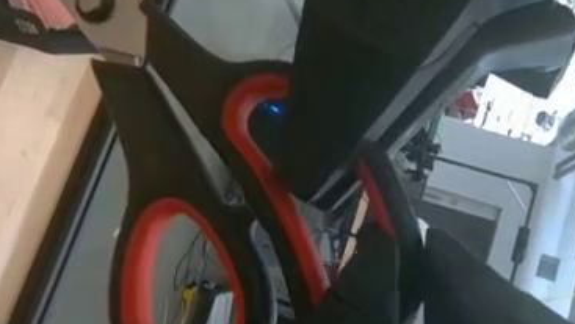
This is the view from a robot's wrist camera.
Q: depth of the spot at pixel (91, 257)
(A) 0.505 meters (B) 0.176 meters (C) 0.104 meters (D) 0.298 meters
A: A
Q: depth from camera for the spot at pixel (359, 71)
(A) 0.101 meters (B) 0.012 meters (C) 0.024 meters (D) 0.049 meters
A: A
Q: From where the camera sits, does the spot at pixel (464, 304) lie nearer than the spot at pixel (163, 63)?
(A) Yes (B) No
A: A
